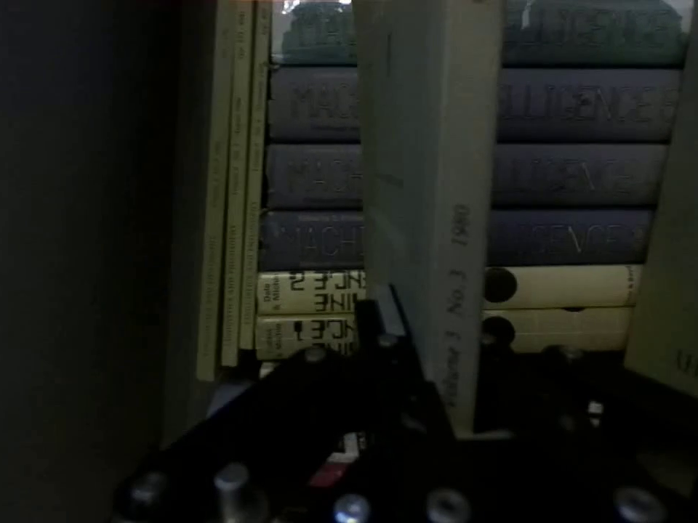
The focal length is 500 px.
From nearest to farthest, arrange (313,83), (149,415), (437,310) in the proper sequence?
(437,310) → (313,83) → (149,415)

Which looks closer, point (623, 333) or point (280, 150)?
point (280, 150)

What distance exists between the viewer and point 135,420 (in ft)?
1.374

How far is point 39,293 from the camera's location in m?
0.242

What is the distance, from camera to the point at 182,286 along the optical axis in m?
0.459

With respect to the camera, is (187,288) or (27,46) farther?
(187,288)

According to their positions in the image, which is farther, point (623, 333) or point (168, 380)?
point (168, 380)

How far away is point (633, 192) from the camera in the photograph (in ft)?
1.025

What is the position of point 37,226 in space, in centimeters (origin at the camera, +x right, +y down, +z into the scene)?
(-15.3, -1.7, 23.5)

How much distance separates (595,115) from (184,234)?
339 mm

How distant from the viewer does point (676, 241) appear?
27.6 cm

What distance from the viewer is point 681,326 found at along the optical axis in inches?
10.59

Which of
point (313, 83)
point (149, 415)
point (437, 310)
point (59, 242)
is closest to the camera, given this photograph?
point (437, 310)

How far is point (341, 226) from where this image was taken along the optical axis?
1.009 feet

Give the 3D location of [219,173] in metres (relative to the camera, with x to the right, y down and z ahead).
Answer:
(-0.079, -0.053, 0.299)

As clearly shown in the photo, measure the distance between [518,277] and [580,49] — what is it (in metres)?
0.137

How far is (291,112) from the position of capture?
0.291m

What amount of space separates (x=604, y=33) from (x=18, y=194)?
1.049ft

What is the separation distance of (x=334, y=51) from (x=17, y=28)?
159mm

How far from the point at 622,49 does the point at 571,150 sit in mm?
61

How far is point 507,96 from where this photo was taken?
0.296m

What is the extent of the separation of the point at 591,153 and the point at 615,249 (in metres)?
0.061

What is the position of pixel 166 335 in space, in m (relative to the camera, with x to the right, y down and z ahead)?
(-0.178, 0.073, 0.473)
